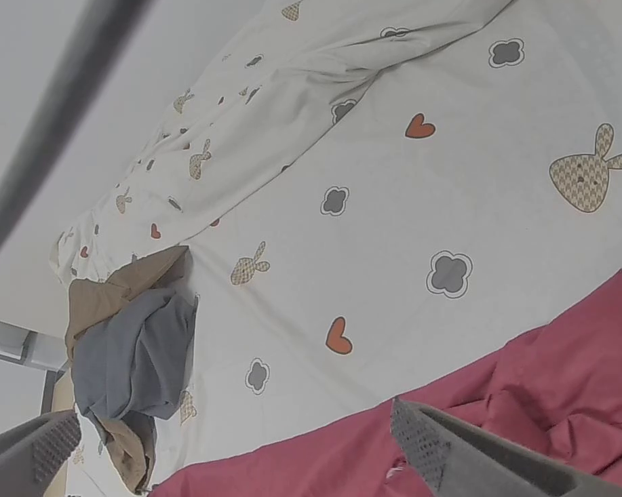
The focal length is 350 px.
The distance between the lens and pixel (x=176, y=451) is 50.6 cm.
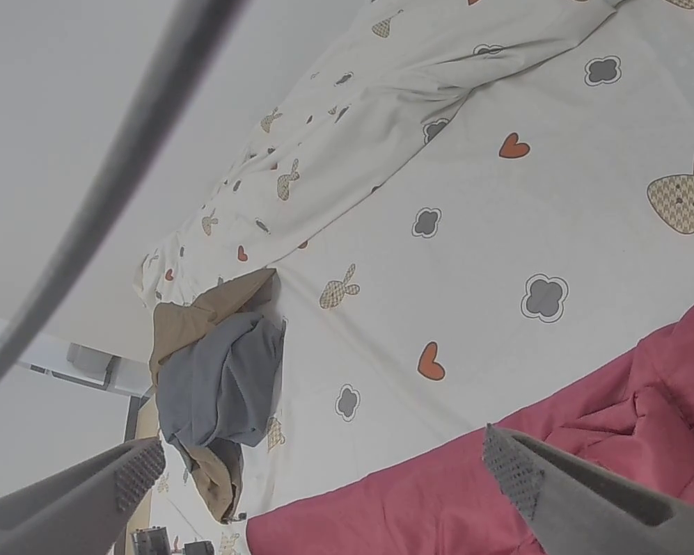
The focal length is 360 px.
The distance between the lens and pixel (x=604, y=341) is 26.2 cm.
